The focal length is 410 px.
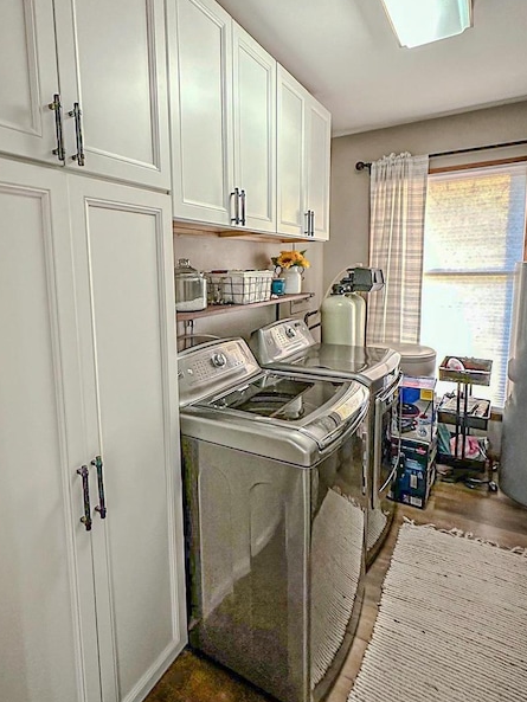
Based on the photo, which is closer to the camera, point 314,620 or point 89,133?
point 89,133

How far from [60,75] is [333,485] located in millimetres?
1460

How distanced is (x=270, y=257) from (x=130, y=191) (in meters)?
1.71

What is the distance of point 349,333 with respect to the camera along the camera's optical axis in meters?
2.66

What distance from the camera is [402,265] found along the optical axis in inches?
130

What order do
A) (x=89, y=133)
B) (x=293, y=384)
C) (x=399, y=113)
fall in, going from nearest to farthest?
(x=89, y=133) → (x=293, y=384) → (x=399, y=113)

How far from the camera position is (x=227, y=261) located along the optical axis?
2353 mm

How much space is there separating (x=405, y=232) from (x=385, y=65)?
1303 millimetres

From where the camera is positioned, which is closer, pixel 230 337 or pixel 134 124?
pixel 134 124

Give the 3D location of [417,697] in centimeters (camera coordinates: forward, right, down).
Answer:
(162, 53, 121)

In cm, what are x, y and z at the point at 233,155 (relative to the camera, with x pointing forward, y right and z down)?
(166, -13, -83)

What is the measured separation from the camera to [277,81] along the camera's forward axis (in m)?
1.97

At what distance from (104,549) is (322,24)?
223 cm

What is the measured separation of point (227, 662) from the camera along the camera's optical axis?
1618mm

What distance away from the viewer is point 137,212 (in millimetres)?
1216

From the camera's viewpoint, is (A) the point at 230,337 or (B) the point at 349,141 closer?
(A) the point at 230,337

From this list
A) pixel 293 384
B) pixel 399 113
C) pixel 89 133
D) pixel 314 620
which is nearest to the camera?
pixel 89 133

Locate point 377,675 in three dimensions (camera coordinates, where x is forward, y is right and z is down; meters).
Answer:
(1.69, 0.41, 1.20)

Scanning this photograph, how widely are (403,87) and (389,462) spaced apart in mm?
2230

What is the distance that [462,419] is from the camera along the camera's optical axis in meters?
3.09

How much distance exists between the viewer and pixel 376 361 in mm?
2262

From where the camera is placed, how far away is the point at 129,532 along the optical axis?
131 cm

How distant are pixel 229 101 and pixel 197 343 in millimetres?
1082
